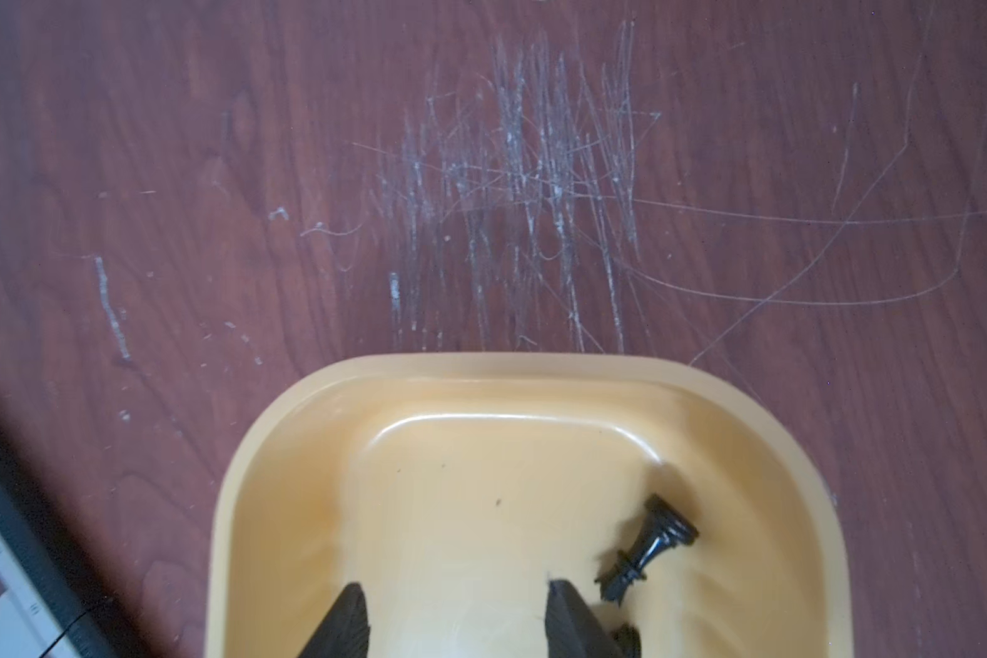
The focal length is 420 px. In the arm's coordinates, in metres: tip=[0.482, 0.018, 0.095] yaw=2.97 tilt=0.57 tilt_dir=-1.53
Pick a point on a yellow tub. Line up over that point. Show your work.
Yellow tub: pixel (450, 480)
Spot straight below the gripper: (477, 513)
Error right in the picture ≈ -0.011 m
Error up in the picture ≈ 0.012 m
Picture right, in the arm's axes = (cos(yaw), sin(yaw)) = (cos(2.97), sin(2.97)) = (-0.985, 0.171)
Picture up, in the arm's axes = (-sin(yaw), cos(yaw)) = (-0.171, -0.985)
Move = error right · picture right + error up · picture up = -0.011 · (-0.985, 0.171) + 0.012 · (-0.171, -0.985) = (0.009, -0.014) m
Goal = tip + move = (0.482, 0.018) + (0.009, -0.014) = (0.491, 0.004) m
Length of the move = √(0.009² + (-0.014)²) = 0.017 m
Lined up to begin with (within 0.02 m)? 0.017 < 0.02, so yes
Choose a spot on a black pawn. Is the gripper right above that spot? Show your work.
Black pawn: pixel (667, 530)
Spot straight below the gripper: (477, 513)
Error right in the picture ≈ 0.071 m
Error up in the picture ≈ -0.002 m
Picture right, in the arm's axes = (cos(yaw), sin(yaw)) = (cos(2.97), sin(2.97)) = (-0.985, 0.171)
Picture up, in the arm's axes = (-sin(yaw), cos(yaw)) = (-0.171, -0.985)
Move = error right · picture right + error up · picture up = 0.071 · (-0.985, 0.171) + (-0.002) · (-0.171, -0.985) = (-0.070, 0.014) m
Goal = tip + move = (0.482, 0.018) + (-0.070, 0.014) = (0.412, 0.032) m
Length of the move = √((-0.070)² + 0.014²) = 0.071 m
Lined up (within 0.02 m)? 0.071 ≥ 0.02, so no
